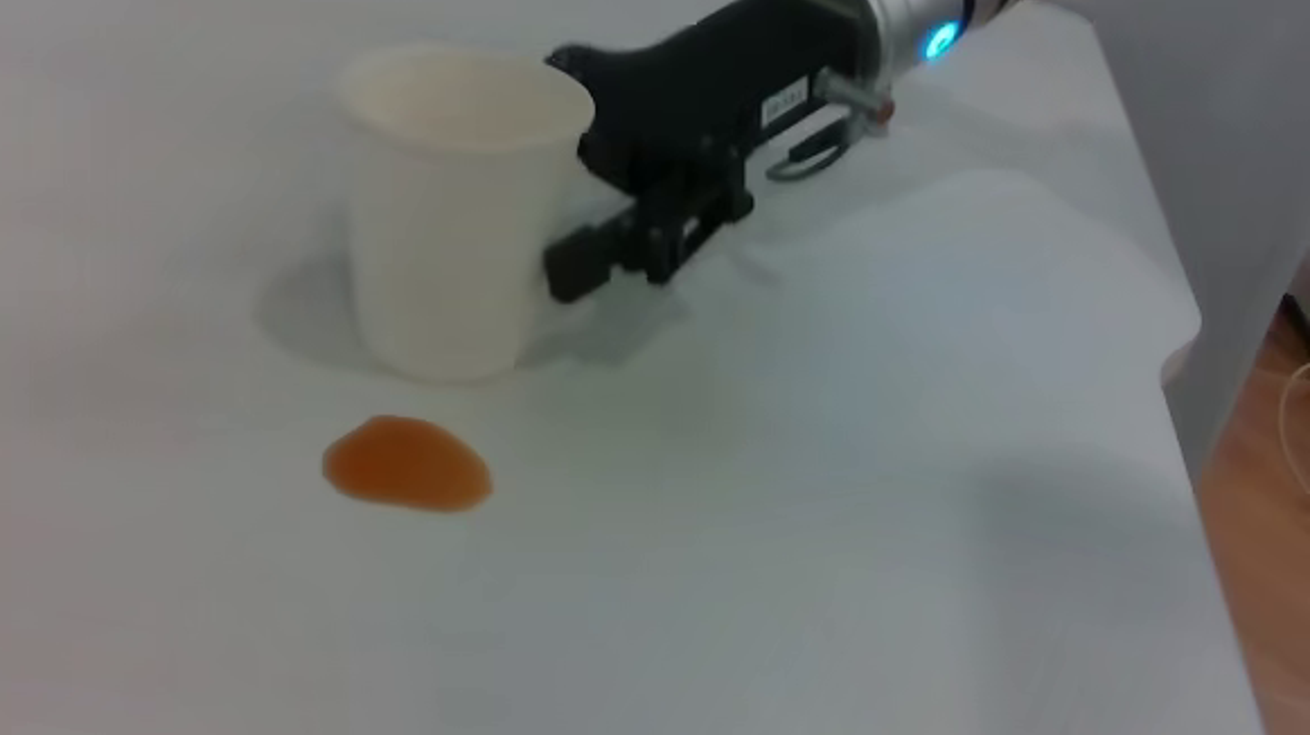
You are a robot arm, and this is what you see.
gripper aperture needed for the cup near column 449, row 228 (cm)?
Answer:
Width-wise, the cup near column 449, row 228 comes in at 5.9 cm.
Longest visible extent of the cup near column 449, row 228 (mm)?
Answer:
Lengthwise, the cup near column 449, row 228 comes in at around 97 mm.
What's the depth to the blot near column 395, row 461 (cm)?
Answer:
The estimated depth of the blot near column 395, row 461 from the camera is 37.4 cm.
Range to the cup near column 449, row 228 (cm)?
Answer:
The camera sees the cup near column 449, row 228 at a depth of 37.7 cm.
